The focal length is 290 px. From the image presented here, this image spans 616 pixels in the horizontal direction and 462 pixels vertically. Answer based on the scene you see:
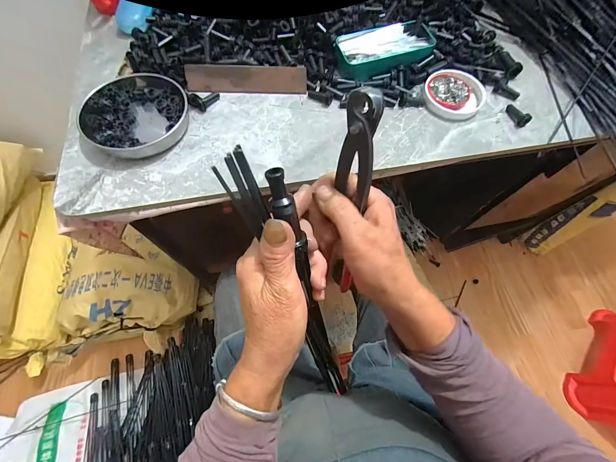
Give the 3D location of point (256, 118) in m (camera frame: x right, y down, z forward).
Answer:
(-0.077, -0.169, 0.429)

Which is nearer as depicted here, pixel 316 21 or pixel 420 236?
pixel 316 21

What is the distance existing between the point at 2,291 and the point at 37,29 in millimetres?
1291

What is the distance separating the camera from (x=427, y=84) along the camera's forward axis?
1.475ft

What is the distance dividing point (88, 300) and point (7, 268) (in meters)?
0.276

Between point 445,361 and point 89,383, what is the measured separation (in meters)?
1.198

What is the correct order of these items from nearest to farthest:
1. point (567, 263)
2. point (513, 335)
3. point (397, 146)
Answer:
point (397, 146) < point (513, 335) < point (567, 263)

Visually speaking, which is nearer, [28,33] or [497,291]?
[497,291]

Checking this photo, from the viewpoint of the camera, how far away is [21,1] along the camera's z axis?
126.9 cm

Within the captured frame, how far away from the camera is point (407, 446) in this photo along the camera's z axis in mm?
283

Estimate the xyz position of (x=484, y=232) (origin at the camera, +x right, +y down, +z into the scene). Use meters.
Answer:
(0.725, 0.006, 1.176)

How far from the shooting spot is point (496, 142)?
0.424 metres

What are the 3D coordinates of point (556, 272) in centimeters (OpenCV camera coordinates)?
(106.1, 17.4, 122.4)

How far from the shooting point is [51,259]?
100.4 cm

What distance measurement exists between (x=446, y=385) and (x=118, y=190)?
42.9 centimetres

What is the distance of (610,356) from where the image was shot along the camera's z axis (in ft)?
3.144

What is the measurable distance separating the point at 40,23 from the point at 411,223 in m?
1.934

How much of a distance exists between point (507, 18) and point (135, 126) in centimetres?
70.0

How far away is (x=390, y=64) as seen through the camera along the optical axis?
45.2 cm

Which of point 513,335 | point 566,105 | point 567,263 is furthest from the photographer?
point 567,263

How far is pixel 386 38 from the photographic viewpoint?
464mm

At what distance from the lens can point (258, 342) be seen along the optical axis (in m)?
0.212

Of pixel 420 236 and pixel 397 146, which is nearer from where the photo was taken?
pixel 397 146
